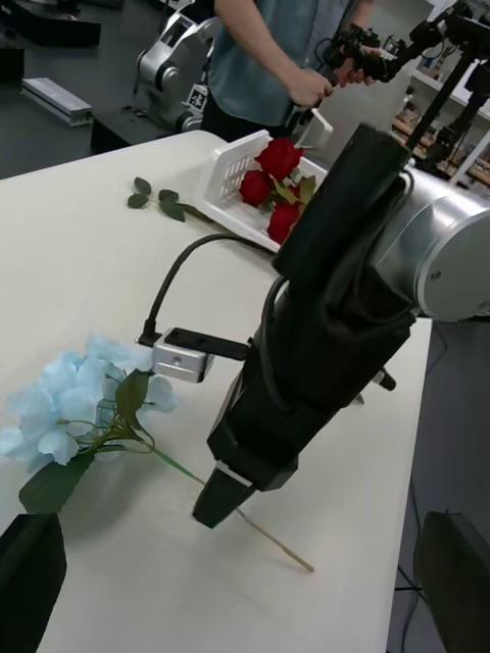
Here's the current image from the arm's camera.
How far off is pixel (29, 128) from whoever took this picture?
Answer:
about 216.4cm
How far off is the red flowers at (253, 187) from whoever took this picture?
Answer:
about 80.3cm
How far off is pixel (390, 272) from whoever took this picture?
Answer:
about 22.7cm
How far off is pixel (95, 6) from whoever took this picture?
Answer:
about 425.8cm
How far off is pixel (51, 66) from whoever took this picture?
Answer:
about 279.7cm
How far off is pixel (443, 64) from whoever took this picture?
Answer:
about 449.1cm
